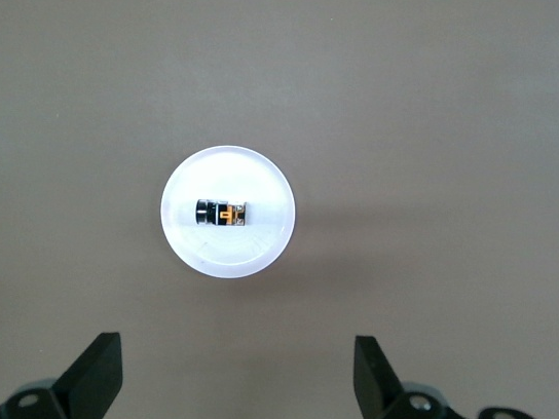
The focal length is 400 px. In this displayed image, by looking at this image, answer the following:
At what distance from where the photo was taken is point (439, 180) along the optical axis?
1.868 feet

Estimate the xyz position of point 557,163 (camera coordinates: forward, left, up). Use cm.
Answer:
(57.2, -39.5, 6.5)

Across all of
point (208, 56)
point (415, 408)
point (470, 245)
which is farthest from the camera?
point (470, 245)

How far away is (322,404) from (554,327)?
36.3 centimetres

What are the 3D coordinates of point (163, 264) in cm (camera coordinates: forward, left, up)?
(57.3, 16.8, -7.9)

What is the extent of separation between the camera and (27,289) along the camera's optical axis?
56.9 cm

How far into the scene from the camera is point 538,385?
1.994 ft

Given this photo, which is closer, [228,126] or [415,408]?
[415,408]

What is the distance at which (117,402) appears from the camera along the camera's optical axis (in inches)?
23.51

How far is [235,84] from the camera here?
1.776ft

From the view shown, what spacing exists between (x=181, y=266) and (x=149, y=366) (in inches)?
6.37

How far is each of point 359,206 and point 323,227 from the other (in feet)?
0.193

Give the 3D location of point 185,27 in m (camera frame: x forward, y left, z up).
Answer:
(0.528, 0.128, 0.247)

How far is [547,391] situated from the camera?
1.998 feet

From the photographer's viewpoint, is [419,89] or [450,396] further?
[450,396]

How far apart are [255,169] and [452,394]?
0.448 meters

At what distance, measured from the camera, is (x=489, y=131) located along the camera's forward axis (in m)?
0.563

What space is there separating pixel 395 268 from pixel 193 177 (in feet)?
1.043

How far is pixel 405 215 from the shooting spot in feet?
1.885

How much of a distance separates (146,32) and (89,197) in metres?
0.243

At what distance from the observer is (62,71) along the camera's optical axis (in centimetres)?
53.0

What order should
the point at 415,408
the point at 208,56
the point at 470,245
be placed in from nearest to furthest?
1. the point at 415,408
2. the point at 208,56
3. the point at 470,245

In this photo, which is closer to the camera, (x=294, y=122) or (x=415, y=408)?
(x=415, y=408)
